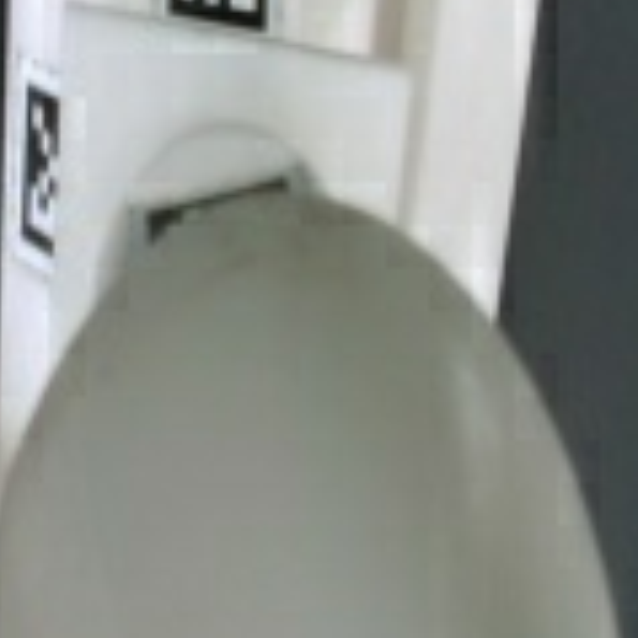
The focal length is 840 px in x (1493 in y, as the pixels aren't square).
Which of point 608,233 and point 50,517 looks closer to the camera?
point 50,517

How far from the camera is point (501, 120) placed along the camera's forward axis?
0.177 meters

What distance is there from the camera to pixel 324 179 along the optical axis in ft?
0.451

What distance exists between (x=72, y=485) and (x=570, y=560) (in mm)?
42

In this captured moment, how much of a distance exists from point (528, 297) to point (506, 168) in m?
0.046

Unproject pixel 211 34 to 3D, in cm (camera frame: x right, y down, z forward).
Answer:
(-1.7, -2.5, 13.1)

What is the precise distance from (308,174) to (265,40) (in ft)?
0.046

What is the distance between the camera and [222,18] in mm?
170

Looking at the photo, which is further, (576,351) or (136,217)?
(576,351)

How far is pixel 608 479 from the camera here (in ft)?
0.773

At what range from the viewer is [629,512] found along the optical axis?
239 mm

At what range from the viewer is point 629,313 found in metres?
0.227

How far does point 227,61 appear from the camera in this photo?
0.131 meters

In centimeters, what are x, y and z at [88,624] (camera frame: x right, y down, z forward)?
(-1.8, 1.3, 6.5)

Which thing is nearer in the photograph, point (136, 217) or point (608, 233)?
point (136, 217)

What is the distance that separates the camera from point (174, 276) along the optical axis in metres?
0.075

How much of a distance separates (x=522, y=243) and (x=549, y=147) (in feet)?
0.048

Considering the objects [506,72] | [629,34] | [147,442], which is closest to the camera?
[147,442]

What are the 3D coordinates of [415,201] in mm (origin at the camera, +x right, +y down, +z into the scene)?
(20, -14, 178)

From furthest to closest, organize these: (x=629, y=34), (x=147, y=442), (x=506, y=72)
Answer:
(x=629, y=34), (x=506, y=72), (x=147, y=442)

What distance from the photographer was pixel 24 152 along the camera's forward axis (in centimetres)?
17.4
